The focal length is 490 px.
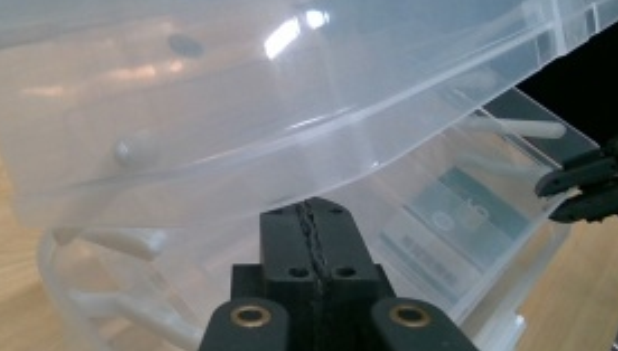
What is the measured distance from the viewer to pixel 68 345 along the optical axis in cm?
27.8

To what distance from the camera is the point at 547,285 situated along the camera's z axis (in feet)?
1.505

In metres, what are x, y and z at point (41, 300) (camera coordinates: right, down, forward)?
(-0.174, 0.081, 0.292)

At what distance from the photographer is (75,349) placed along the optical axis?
0.909 feet

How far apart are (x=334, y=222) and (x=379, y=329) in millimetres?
40

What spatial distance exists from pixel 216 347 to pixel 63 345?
0.267m

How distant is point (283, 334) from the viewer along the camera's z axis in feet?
0.223

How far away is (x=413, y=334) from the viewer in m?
0.070

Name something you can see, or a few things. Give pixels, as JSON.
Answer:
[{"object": "dark label", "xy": [457, 215]}]

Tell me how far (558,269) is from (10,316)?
1.530ft

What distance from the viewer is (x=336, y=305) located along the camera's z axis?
82 mm

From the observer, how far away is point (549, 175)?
0.294 metres

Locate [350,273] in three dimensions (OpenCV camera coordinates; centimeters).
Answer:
(0.7, 1.7, 8.6)

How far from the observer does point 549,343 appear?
0.408 m
